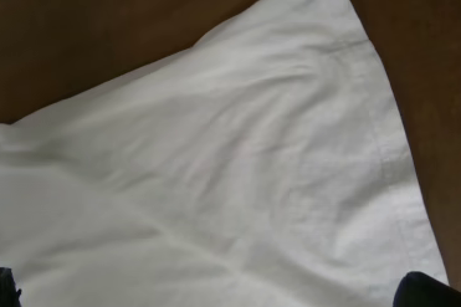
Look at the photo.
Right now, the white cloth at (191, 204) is 24.7 cm from the gripper tips.
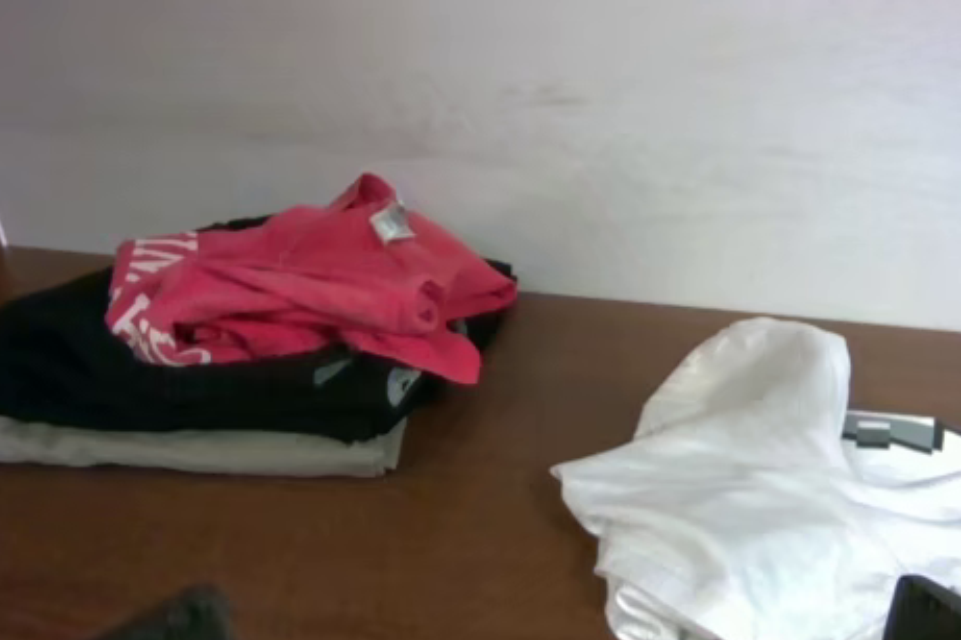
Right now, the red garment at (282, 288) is 35.8 cm from the gripper tips.
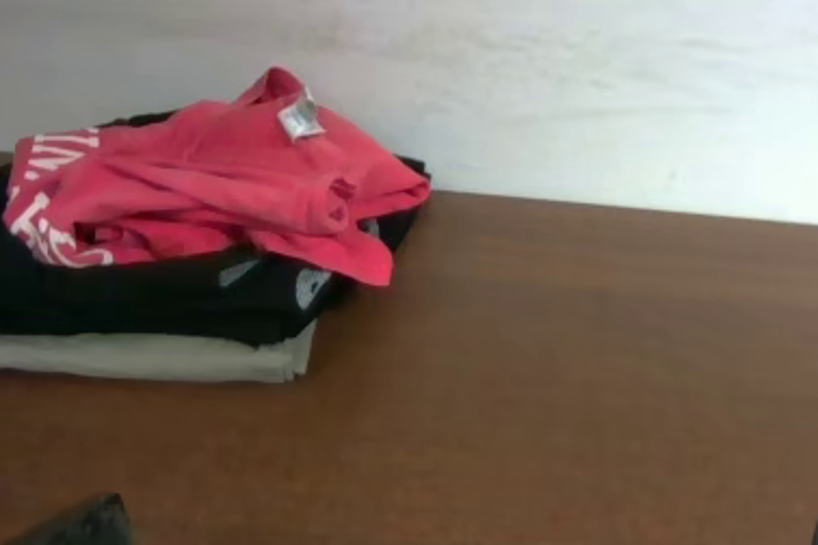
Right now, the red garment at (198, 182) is 35.6 cm from the gripper tips.
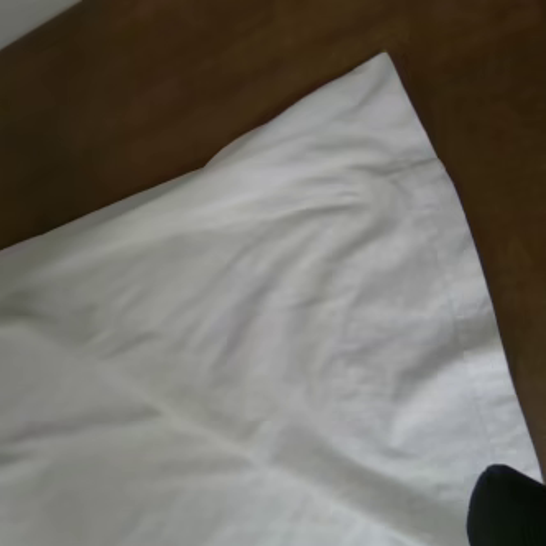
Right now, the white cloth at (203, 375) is 24.7 cm from the gripper tips.
